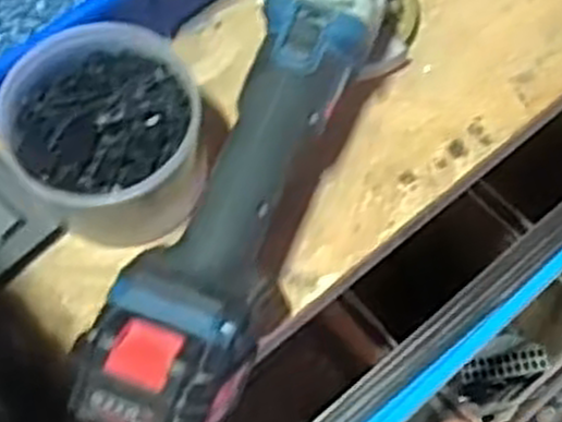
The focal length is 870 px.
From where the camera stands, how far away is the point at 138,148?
1.729ft

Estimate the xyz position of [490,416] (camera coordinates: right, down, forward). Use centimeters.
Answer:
(22.9, 22.3, 94.0)

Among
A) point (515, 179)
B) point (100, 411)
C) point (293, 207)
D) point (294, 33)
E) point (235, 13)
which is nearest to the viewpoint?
point (100, 411)

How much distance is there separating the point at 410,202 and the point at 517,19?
17.4 cm

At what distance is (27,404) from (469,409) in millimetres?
581

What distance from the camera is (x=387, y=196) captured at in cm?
58.3

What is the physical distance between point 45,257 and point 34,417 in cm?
12.4

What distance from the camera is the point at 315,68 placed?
0.516 meters

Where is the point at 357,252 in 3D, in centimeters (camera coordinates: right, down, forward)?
(5.1, 2.7, 57.1)

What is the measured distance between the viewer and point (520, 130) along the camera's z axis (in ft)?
1.969

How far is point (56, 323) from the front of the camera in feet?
1.809

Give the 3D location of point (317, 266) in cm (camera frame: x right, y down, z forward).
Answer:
(2.4, 3.6, 56.9)

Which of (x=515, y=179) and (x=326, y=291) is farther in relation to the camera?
(x=515, y=179)

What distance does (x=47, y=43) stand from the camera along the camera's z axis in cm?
53.9

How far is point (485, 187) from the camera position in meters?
0.995

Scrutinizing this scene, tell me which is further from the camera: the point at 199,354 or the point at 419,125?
the point at 419,125

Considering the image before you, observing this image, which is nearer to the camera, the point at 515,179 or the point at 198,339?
the point at 198,339

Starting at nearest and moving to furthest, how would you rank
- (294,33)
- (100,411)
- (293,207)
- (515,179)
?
(100,411), (294,33), (293,207), (515,179)

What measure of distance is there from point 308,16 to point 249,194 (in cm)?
11.5

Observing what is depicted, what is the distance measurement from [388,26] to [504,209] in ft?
1.512

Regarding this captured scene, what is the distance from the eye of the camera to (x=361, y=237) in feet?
1.885

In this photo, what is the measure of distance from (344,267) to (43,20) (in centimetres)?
25.0

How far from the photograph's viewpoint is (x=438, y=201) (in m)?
0.592
